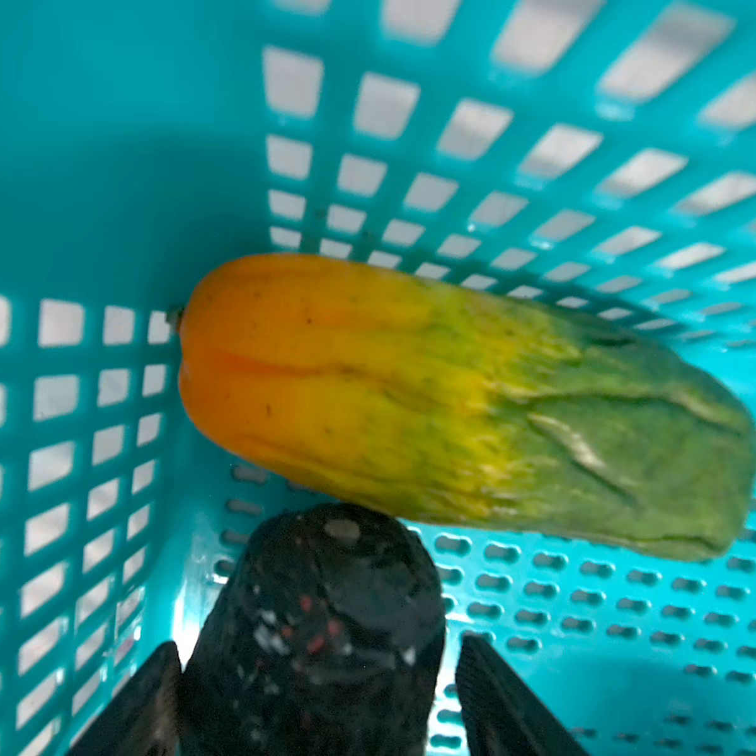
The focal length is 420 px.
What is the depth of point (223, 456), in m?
0.112
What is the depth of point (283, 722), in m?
0.067
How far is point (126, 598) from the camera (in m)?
0.106
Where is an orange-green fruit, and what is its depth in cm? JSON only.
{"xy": [450, 405], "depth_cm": 6.7}
